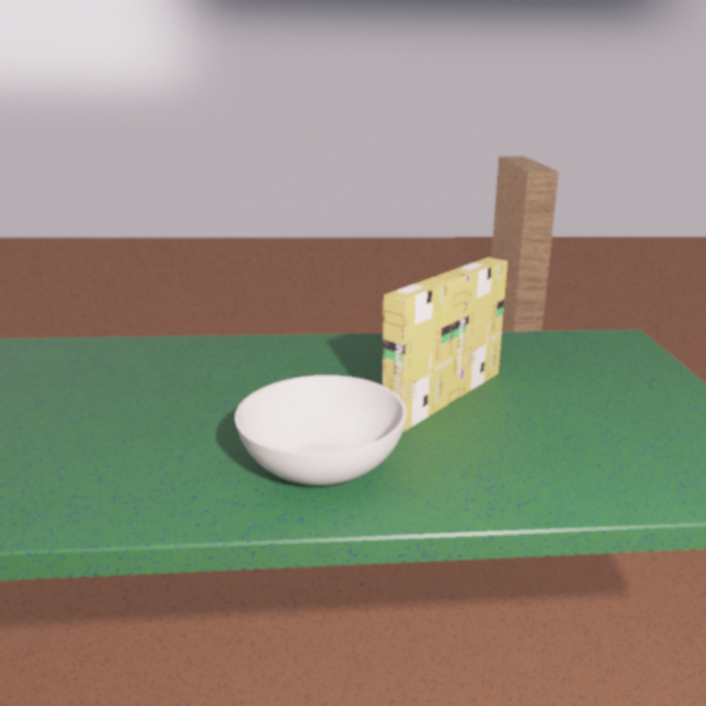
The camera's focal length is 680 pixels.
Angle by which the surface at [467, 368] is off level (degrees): 90°
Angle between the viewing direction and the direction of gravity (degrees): 67°
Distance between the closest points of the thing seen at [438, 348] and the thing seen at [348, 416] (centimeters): 1.8 centimetres
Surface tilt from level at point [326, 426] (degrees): 39°
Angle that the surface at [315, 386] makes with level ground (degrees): 77°
